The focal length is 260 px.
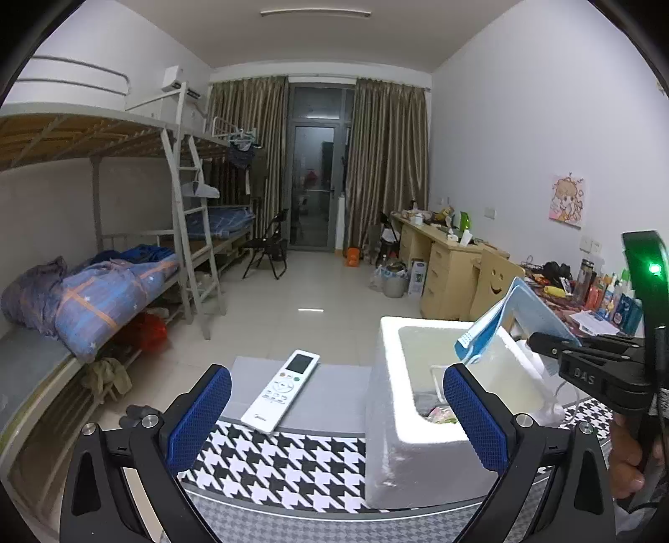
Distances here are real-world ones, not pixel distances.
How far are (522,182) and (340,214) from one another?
2639mm

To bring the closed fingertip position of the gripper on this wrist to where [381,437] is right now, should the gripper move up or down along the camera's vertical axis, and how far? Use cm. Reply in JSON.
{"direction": "down", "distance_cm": 10.0}

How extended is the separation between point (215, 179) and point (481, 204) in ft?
11.468

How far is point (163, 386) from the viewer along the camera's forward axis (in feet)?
3.855

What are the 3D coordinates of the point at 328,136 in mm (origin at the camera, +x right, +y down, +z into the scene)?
(-121, -2274, 3301)

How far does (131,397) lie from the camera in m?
1.021

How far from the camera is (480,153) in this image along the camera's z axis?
1974 mm

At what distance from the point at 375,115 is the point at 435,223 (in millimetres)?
1838

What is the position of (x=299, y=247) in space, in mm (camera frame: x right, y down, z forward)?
(-577, -677, 3951)

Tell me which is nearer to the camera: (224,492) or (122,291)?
(224,492)

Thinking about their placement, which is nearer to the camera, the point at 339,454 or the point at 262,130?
the point at 339,454

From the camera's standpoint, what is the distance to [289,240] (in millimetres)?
3904

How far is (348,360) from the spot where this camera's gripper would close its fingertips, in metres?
1.562

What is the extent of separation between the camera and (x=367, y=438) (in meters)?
0.292

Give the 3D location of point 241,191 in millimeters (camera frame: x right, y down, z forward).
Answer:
(-1375, -1426, 3336)

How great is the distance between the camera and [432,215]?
2.797 m

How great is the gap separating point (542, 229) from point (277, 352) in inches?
78.69

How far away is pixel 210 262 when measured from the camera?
1.830 m

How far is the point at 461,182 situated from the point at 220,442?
118.30 inches

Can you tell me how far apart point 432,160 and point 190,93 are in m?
3.497

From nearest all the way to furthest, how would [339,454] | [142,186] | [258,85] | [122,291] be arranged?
1. [339,454]
2. [122,291]
3. [142,186]
4. [258,85]

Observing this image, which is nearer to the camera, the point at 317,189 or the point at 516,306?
the point at 516,306

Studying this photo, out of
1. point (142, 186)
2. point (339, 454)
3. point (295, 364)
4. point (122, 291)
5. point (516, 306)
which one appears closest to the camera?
point (516, 306)

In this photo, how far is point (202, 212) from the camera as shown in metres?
1.673

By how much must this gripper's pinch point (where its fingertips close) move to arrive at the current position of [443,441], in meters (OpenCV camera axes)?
(0.075, 0.071, 0.016)

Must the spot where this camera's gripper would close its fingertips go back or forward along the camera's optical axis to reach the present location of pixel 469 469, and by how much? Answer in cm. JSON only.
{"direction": "forward", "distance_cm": 3.6}

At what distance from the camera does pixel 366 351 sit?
1741mm
